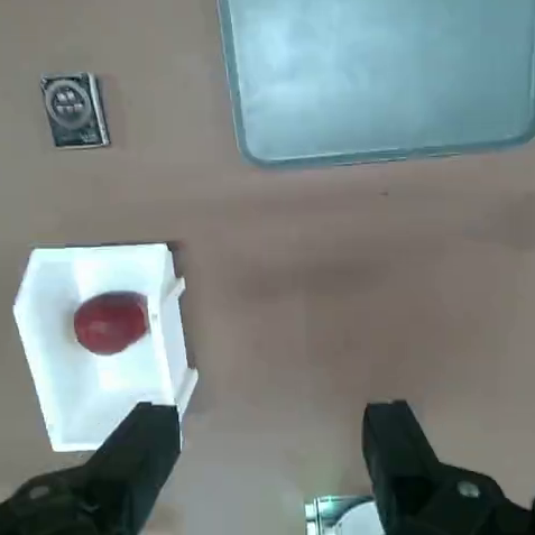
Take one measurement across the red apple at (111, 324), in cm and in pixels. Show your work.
Actual size ≈ 7.3 cm
Opposite edges: (111, 293), (111, 353)
Size in the image = 353 − 293 = 60 px
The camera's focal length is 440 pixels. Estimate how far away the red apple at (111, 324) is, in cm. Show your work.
Distance = focal length × actual size ÷ size in the image = 440 × 7.3 ÷ 60 = 53.5 cm
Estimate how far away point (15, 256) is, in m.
0.55
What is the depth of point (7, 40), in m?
0.47
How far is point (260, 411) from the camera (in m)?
0.62
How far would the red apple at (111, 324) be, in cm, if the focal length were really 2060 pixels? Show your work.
Distance = focal length × actual size ÷ size in the image = 2060 × 7.3 ÷ 60 = 250.6 cm
